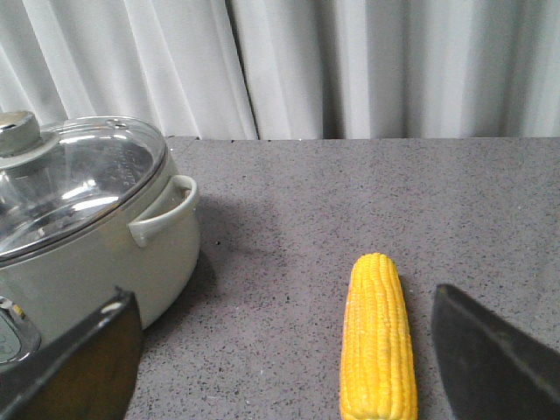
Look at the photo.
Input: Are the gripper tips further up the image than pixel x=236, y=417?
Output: yes
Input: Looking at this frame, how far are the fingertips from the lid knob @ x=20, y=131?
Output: 33.1 cm
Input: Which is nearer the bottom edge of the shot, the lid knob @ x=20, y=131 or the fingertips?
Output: the fingertips
